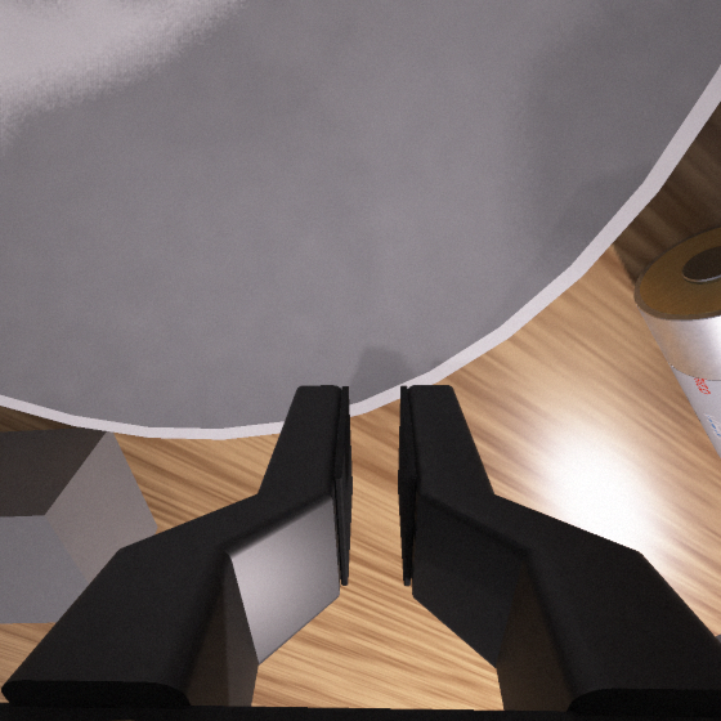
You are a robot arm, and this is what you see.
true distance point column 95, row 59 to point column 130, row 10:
1.2 cm
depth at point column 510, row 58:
8.6 cm
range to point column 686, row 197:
11.3 cm
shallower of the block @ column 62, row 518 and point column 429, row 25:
Point column 429, row 25
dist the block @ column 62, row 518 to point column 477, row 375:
12.5 cm
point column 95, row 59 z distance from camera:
9.8 cm
